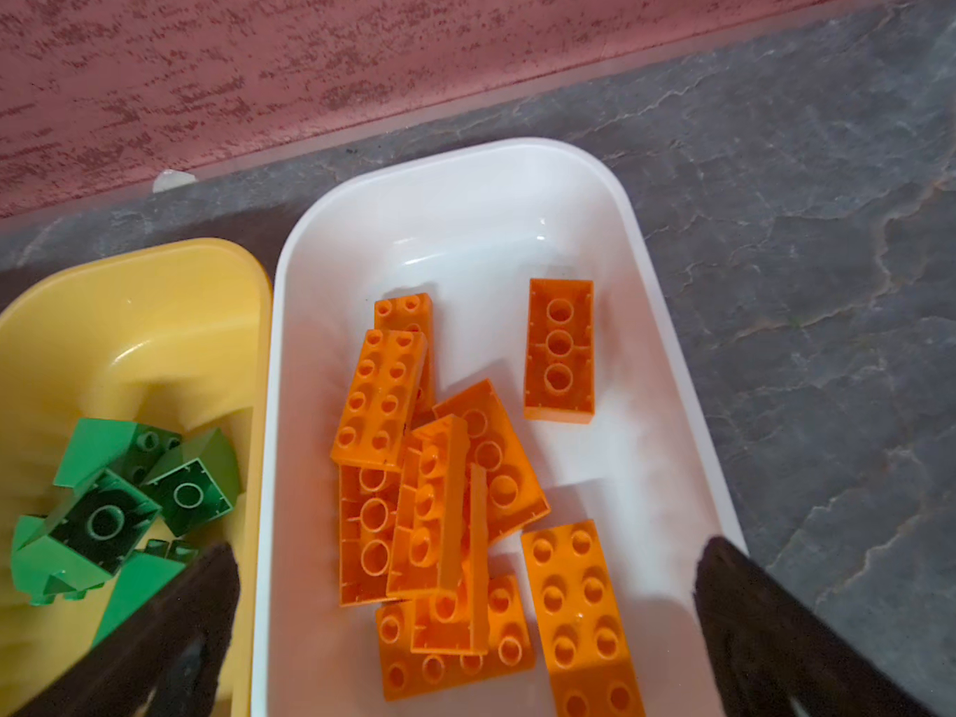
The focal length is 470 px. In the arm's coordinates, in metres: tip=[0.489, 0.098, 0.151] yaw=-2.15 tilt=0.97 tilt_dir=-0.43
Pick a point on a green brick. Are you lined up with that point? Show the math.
Green brick: at (190, 482)
Where the gripper would land if lowered straight down: (518, 569)
Gap right in the picture ≈ -0.155 m
Gap up in the picture ≈ 0.036 m
Picture right, in the arm's axes = (cos(yaw), sin(yaw)) = (cos(-2.15), sin(-2.15)) = (-0.547, -0.837)
Picture up, in the arm's axes = (-sin(yaw), cos(yaw)) = (0.837, -0.547)
Move = gap right × picture right + gap up × picture up = -0.155 × (-0.547, -0.837) + 0.036 × (0.837, -0.547) = (0.115, 0.110) m
Goal = tip + move = (0.489, 0.098) + (0.115, 0.110) = (0.604, 0.208) m
Length of the move = √(0.115² + 0.110²) = 0.159 m
Lined up (within 0.02 m)? 0.159 ≥ 0.02, so no
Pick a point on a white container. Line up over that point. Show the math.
White container: at (451, 225)
Where the gripper would land if lowered straight down: (518, 569)
Gap right in the picture ≈ -0.025 m
Gap up in the picture ≈ 0.159 m
Picture right, in the arm's axes = (cos(yaw), sin(yaw)) = (cos(-2.15), sin(-2.15)) = (-0.547, -0.837)
Picture up, in the arm's axes = (-sin(yaw), cos(yaw)) = (0.837, -0.547)
Move = gap right × picture right + gap up × picture up = -0.025 × (-0.547, -0.837) + 0.159 × (0.837, -0.547) = (0.147, -0.066) m
Goal = tip + move = (0.489, 0.098) + (0.147, -0.066) = (0.636, 0.032) m
Length of the move = √(0.147² + (-0.066)²) = 0.161 m
Lined up already (within 0.02 m)? 0.161 ≥ 0.02, so no
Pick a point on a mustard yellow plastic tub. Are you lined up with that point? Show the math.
Mustard yellow plastic tub: at (134, 337)
Where the gripper would land if lowered straight down: (518, 569)
Gap right in the picture ≈ -0.225 m
Gap up in the picture ≈ 0.119 m
Picture right, in the arm's axes = (cos(yaw), sin(yaw)) = (cos(-2.15), sin(-2.15)) = (-0.547, -0.837)
Picture up, in the arm's axes = (-sin(yaw), cos(yaw)) = (0.837, -0.547)
Move = gap right × picture right + gap up × picture up = -0.225 × (-0.547, -0.837) + 0.119 × (0.837, -0.547) = (0.223, 0.123) m
Goal = tip + move = (0.489, 0.098) + (0.223, 0.123) = (0.712, 0.221) m
Length of the move = √(0.223² + 0.123²) = 0.255 m
Lined up (within 0.02 m)? 0.255 ≥ 0.02, so no
